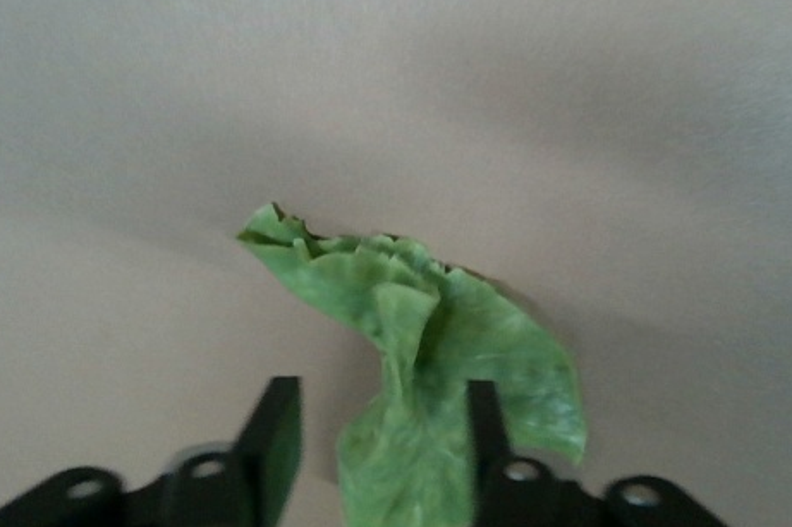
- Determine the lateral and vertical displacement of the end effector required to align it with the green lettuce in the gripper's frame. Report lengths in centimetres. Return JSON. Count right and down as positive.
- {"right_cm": 1.7, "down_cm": -0.7}
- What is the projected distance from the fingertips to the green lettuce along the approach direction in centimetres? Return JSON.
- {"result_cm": 6.7}
